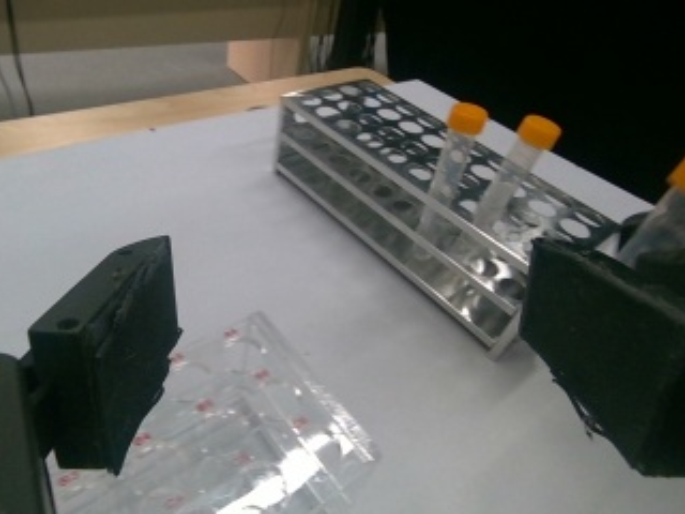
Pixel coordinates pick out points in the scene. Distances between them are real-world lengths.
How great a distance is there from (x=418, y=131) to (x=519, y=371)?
188 millimetres

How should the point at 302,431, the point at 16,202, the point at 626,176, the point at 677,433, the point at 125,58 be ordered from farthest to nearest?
the point at 125,58 > the point at 626,176 > the point at 16,202 > the point at 302,431 > the point at 677,433

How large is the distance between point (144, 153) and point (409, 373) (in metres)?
0.29

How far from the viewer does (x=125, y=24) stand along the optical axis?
139.9 centimetres

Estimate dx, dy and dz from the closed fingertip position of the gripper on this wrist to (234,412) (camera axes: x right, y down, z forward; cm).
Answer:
(-4.0, 5.5, 5.5)

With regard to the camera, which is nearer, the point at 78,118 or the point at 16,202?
the point at 16,202

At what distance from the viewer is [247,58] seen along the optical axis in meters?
2.10

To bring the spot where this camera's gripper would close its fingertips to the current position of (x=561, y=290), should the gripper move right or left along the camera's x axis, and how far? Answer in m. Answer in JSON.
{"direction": "right", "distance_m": 0.041}

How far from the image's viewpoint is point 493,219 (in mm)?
294

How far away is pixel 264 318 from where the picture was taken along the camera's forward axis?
7.85 inches

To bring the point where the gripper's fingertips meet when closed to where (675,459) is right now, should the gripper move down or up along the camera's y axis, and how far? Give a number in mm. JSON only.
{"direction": "down", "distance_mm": 28}

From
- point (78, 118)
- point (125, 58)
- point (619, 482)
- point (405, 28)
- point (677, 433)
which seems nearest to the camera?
point (677, 433)

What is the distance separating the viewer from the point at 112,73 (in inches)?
79.50

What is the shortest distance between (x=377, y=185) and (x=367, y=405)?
160 mm

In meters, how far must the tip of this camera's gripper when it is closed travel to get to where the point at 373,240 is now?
0.24

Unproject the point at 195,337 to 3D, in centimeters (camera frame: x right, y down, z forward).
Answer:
(-8.7, 4.8, 26.9)

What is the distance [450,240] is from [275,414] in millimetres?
179

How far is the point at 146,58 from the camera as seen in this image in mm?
2206

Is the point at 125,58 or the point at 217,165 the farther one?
the point at 125,58

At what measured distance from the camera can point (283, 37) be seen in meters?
1.74

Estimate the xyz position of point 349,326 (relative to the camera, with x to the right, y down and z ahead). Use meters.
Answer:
(0.004, 0.045, 0.303)

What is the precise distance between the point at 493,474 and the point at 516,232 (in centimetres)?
13.6

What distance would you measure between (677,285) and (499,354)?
13.7cm

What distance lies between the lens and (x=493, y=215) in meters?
0.30

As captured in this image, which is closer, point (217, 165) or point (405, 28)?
point (217, 165)

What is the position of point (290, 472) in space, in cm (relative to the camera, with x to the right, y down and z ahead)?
(-1.8, 7.3, 15.6)

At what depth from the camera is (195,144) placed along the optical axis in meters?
0.43
